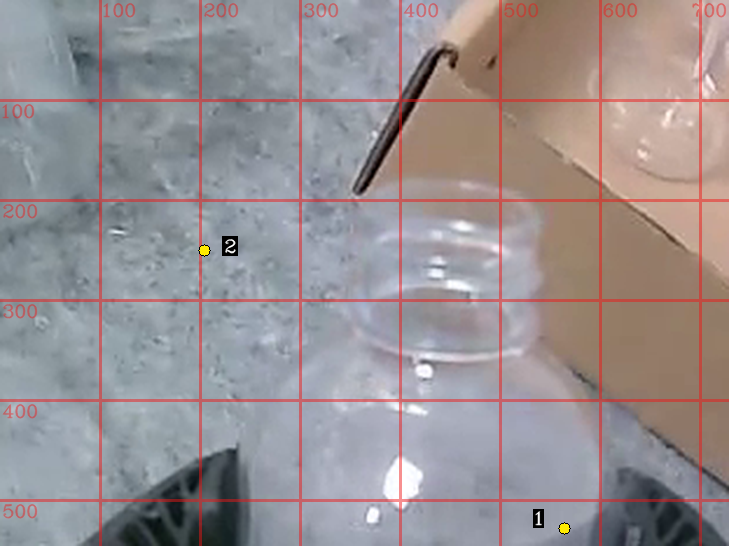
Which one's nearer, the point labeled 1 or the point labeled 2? Between the point labeled 1 and the point labeled 2, the one more in the foreground is the point labeled 1.
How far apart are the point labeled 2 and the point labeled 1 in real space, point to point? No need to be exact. The direct distance between the point labeled 2 and the point labeled 1 works out to 0.11 m.
